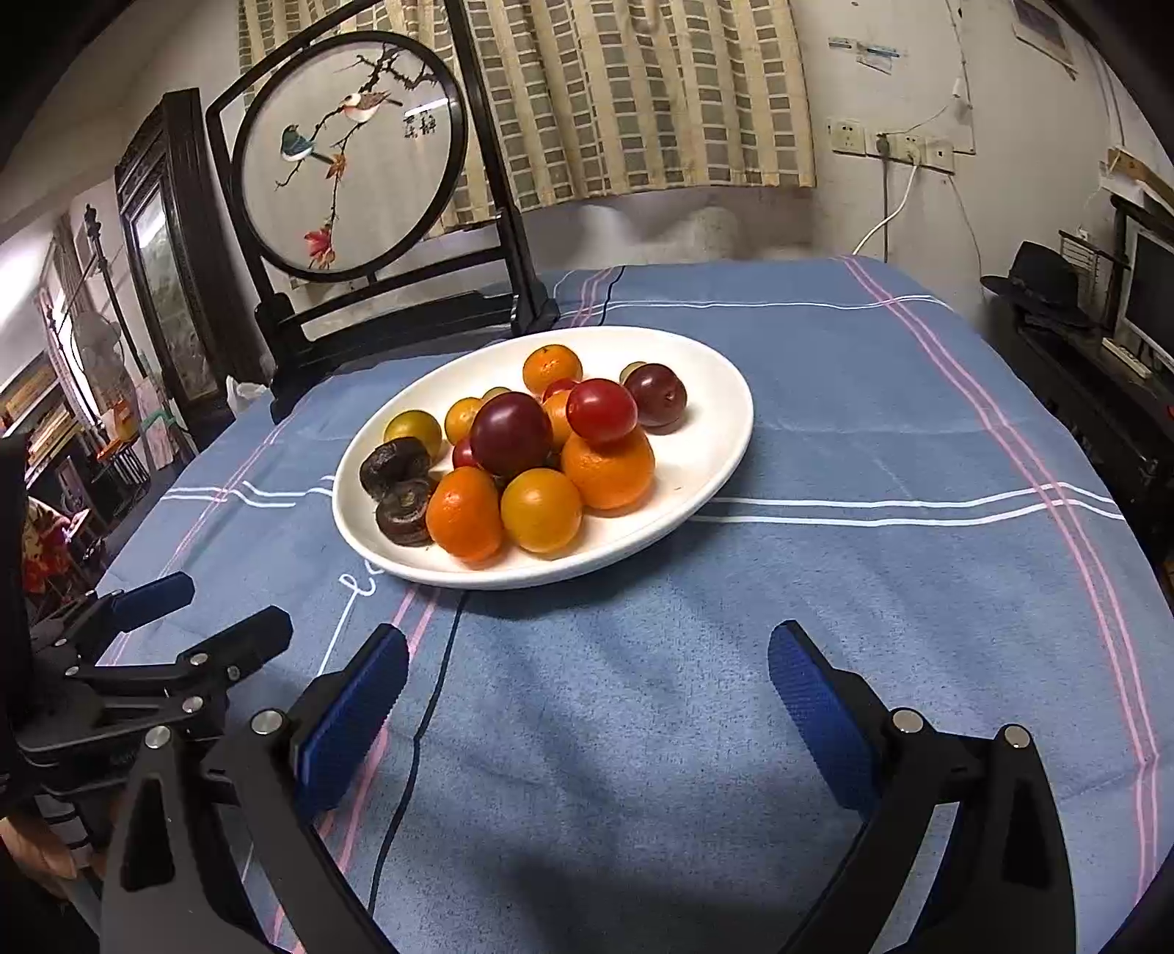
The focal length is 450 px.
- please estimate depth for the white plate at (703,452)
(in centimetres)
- Roughly 23.9 centimetres from the viewpoint.
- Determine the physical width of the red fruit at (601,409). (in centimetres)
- Just about 3.0 centimetres.
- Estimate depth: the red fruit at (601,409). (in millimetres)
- Maybe 189 millimetres.
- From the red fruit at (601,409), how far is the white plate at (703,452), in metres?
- 0.077 metres or so.
